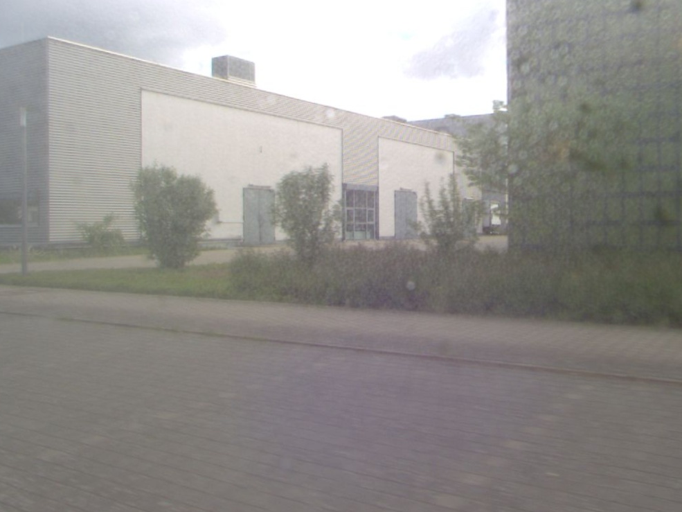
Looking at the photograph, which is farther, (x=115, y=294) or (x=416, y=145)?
(x=416, y=145)

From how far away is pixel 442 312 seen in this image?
1005 cm

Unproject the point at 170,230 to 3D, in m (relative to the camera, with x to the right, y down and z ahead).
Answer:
(-4.56, -0.69, 18.71)

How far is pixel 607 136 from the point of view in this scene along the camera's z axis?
1166 cm

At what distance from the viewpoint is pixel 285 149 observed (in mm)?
40429

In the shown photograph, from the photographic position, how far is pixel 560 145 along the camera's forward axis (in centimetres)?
1042

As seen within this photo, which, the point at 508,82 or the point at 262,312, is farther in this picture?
the point at 508,82

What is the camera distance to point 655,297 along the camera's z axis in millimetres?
8649

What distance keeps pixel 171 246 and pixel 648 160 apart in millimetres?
12281

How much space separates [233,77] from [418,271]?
1181 inches

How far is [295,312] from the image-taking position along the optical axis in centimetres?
1054

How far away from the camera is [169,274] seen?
54.3 feet

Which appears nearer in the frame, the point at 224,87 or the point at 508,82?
the point at 508,82

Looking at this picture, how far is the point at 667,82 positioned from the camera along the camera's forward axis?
14634 mm

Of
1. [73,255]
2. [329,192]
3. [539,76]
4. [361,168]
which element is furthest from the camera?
[361,168]

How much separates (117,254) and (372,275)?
19199mm

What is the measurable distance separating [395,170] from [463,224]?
37013mm

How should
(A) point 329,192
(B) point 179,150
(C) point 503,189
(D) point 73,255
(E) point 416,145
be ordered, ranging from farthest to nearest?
1. (E) point 416,145
2. (B) point 179,150
3. (D) point 73,255
4. (A) point 329,192
5. (C) point 503,189

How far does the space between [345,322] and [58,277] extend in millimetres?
9196

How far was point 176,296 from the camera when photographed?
13.0m

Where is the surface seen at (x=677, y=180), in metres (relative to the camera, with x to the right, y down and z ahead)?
(7.49, -1.60, 14.58)

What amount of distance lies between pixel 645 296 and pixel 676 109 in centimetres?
768

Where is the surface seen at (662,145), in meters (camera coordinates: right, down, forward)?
(7.24, -2.39, 14.75)
